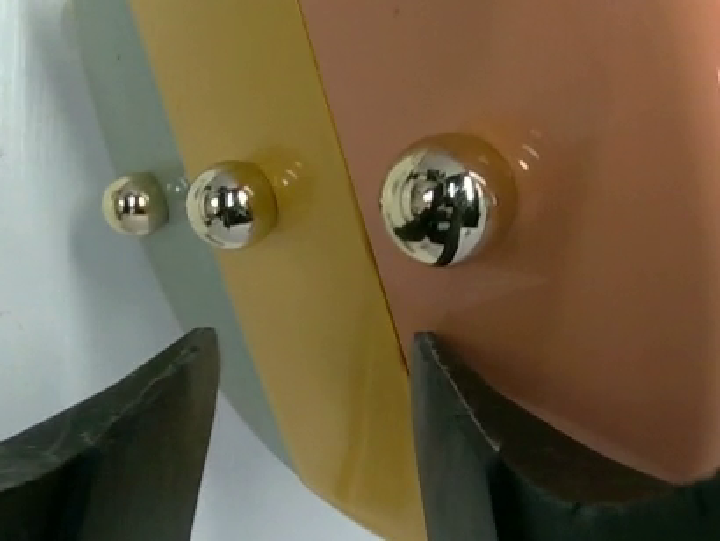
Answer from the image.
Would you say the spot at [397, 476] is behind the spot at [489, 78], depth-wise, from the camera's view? Yes.
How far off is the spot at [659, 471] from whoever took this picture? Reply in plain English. Looks like 11.2 centimeters.
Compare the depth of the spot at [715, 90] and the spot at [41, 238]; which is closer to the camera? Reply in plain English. The spot at [715, 90] is nearer the lens.
